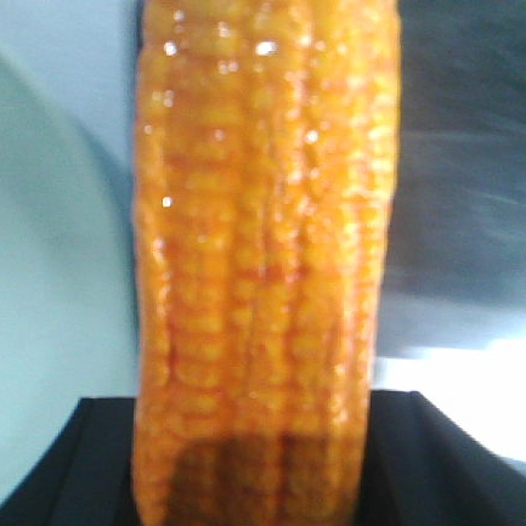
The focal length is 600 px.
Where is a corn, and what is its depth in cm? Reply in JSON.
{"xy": [267, 136], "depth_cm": 8.6}
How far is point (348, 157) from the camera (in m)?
0.09
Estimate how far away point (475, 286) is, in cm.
14.6
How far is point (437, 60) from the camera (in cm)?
13.8
